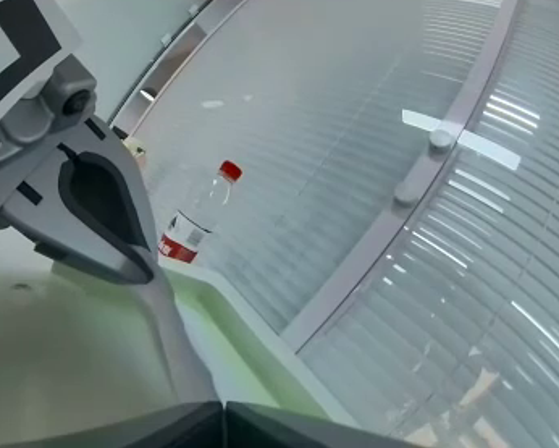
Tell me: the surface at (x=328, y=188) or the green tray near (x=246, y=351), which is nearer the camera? green tray near (x=246, y=351)
